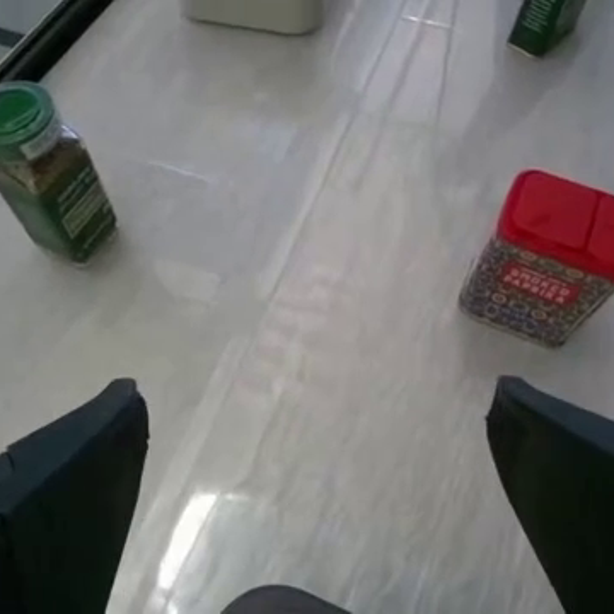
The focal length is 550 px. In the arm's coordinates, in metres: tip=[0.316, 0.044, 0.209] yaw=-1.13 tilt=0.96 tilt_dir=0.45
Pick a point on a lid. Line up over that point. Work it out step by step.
Lid: pixel (580, 227)
Spot straight below the gripper: (294, 579)
Error right in the image ≈ 0.139 m
Error up in the image ≈ 0.137 m
Image right, in the arm's axes = (cos(yaw), sin(yaw)) = (cos(-1.13), sin(-1.13)) = (0.427, -0.904)
Image up, in the arm's axes = (-sin(yaw), cos(yaw)) = (0.904, 0.427)
Move = error right × image right + error up × image up = 0.139 × (0.427, -0.904) + 0.137 × (0.904, 0.427) = (0.183, -0.067) m
New position = tip + move = (0.316, 0.044) + (0.183, -0.067) = (0.499, -0.023) m
Length of the move = √(0.183² + (-0.067)²) = 0.195 m
Lined up to begin with (within 0.02 m)? 0.195 ≥ 0.02, so no
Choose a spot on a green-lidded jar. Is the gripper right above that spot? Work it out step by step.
Green-lidded jar: pixel (34, 159)
Spot straight below the gripper: (294, 579)
Error right in the image ≈ -0.136 m
Error up in the image ≈ 0.188 m
Image right, in the arm's axes = (cos(yaw), sin(yaw)) = (cos(-1.13), sin(-1.13)) = (0.427, -0.904)
Image up, in the arm's axes = (-sin(yaw), cos(yaw)) = (0.904, 0.427)
Move = error right × image right + error up × image up = -0.136 × (0.427, -0.904) + 0.188 × (0.904, 0.427) = (0.112, 0.203) m
New position = tip + move = (0.316, 0.044) + (0.112, 0.203) = (0.428, 0.247) m
Length of the move = √(0.112² + 0.203²) = 0.232 m
Lined up (within 0.02 m)? 0.232 ≥ 0.02, so no
